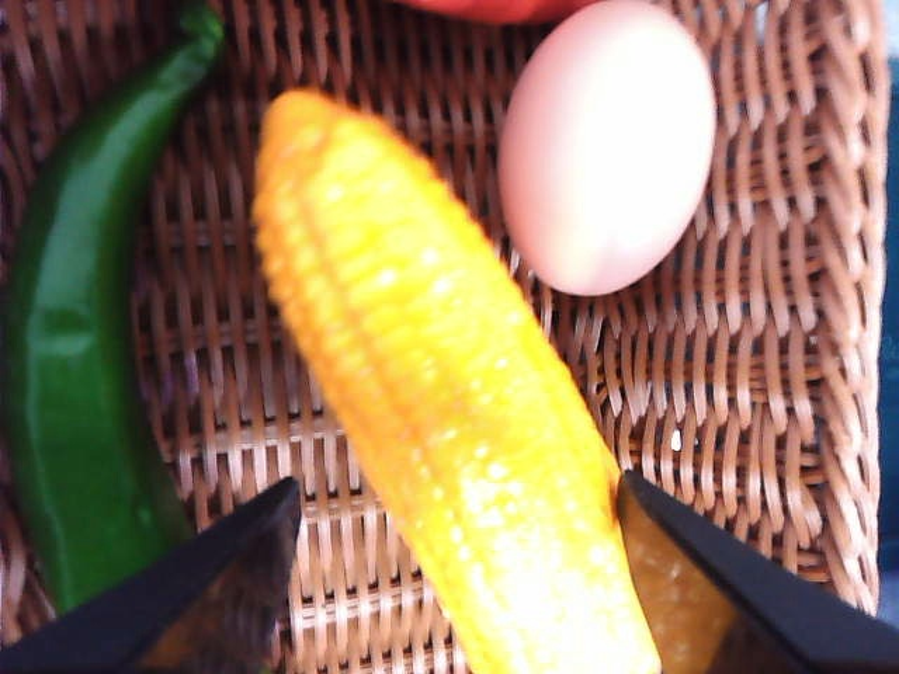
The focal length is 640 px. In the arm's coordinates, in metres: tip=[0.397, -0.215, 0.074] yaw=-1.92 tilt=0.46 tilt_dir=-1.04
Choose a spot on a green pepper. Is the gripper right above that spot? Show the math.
Green pepper: at (70, 365)
Going straight down, the gripper lands at: (465, 490)
Offset right in the picture ≈ -0.069 m
Offset up in the picture ≈ 0.026 m
Picture right, in the arm's axes = (cos(yaw), sin(yaw)) = (cos(-1.92), sin(-1.92)) = (-0.342, -0.940)
Picture up, in the arm's axes = (-sin(yaw), cos(yaw)) = (0.940, -0.342)
Move = offset right × picture right + offset up × picture up = -0.069 × (-0.342, -0.940) + 0.026 × (0.940, -0.342) = (0.048, 0.056) m
Goal = tip + move = (0.397, -0.215) + (0.048, 0.056) = (0.445, -0.159) m
Distance to move = √(0.048² + 0.056²) = 0.074 m
Lined up (within 0.02 m)? 0.074 ≥ 0.02, so no
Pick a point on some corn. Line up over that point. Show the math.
Corn: at (450, 423)
Going straight down, the gripper lands at: (465, 490)
Offset right in the picture ≈ -0.008 m
Offset up in the picture ≈ 0.015 m
Picture right, in the arm's axes = (cos(yaw), sin(yaw)) = (cos(-1.92), sin(-1.92)) = (-0.342, -0.940)
Picture up, in the arm's axes = (-sin(yaw), cos(yaw)) = (0.940, -0.342)
Move = offset right × picture right + offset up × picture up = -0.008 × (-0.342, -0.940) + 0.015 × (0.940, -0.342) = (0.017, 0.002) m
Goal = tip + move = (0.397, -0.215) + (0.017, 0.002) = (0.414, -0.213) m
Distance to move = √(0.017² + 0.002²) = 0.017 m
Lined up before the move (within 0.02 m)? 0.017 < 0.02, so yes
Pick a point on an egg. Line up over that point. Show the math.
Egg: at (607, 148)
Going straight down, the gripper lands at: (465, 490)
Offset right in the picture ≈ 0.029 m
Offset up in the picture ≈ 0.068 m
Picture right, in the arm's axes = (cos(yaw), sin(yaw)) = (cos(-1.92), sin(-1.92)) = (-0.342, -0.940)
Picture up, in the arm's axes = (-sin(yaw), cos(yaw)) = (0.940, -0.342)
Move = offset right × picture right + offset up × picture up = 0.029 × (-0.342, -0.940) + 0.068 × (0.940, -0.342) = (0.054, -0.051) m
Goal = tip + move = (0.397, -0.215) + (0.054, -0.051) = (0.451, -0.266) m
Distance to move = √(0.054² + (-0.051)²) = 0.074 m
Lined up before the move (within 0.02 m)? 0.074 ≥ 0.02, so no
